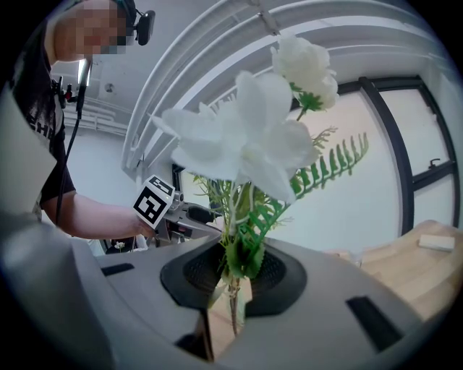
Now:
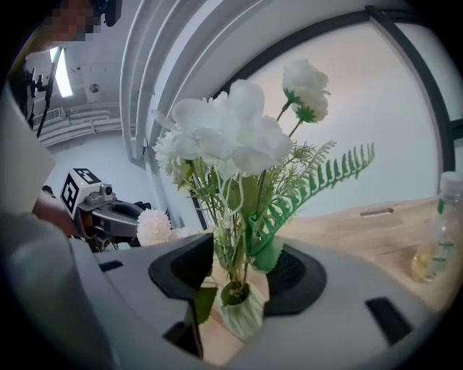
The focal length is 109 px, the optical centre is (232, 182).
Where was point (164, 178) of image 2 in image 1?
hidden
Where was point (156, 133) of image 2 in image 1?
[155, 151]
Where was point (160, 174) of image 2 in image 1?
hidden
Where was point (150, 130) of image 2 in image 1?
[152, 145]
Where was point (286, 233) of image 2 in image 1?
hidden
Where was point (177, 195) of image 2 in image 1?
hidden
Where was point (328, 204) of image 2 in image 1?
[299, 244]
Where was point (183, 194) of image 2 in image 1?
hidden
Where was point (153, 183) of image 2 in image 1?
hidden
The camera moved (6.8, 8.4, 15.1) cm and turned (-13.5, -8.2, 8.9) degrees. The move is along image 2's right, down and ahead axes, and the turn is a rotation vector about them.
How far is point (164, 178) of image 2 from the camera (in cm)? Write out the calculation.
Same point in image 1: hidden, so can't triangulate
Depth ≈ 192.7 cm
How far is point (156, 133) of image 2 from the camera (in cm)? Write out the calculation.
Same point in image 1: (155, 151)
Lens distortion: too large to triangulate
Depth ≈ 150.9 cm
